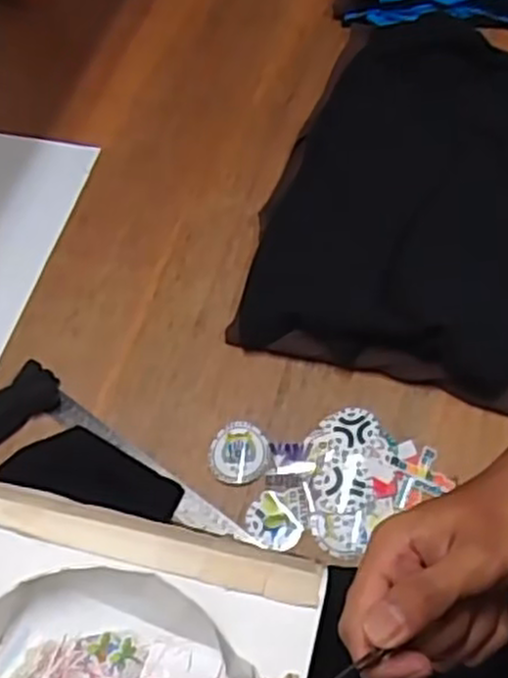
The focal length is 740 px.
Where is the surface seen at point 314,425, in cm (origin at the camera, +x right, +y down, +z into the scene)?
(6.4, 8.9, 77.8)

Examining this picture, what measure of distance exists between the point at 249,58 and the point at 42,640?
2.721 feet

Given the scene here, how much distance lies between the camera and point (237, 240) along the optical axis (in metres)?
0.90

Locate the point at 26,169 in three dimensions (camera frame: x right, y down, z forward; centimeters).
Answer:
(-30.1, -22.8, 101.4)

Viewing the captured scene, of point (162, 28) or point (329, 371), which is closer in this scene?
point (329, 371)

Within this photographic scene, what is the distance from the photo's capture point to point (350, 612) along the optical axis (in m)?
0.35

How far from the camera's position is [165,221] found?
901 mm

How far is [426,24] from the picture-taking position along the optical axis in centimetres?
100.7

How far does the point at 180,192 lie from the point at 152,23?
0.32 meters

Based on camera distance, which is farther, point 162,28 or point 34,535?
point 162,28

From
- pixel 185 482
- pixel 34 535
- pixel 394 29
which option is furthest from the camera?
pixel 394 29

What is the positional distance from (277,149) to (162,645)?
632mm

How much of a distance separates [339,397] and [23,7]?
0.82 metres

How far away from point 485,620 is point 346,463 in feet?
1.25

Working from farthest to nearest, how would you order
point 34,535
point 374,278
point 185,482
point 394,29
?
1. point 394,29
2. point 374,278
3. point 185,482
4. point 34,535

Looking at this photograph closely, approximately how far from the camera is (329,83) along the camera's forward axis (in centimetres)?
100.2

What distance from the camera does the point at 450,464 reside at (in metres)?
0.74

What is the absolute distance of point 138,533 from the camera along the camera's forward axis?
580 millimetres

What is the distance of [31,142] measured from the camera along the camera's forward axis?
0.99 meters

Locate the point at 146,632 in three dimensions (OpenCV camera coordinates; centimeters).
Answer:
(-7.2, 20.1, 53.9)

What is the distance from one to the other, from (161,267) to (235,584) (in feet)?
1.41

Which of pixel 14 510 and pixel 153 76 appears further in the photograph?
pixel 153 76

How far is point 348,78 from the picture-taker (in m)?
0.99
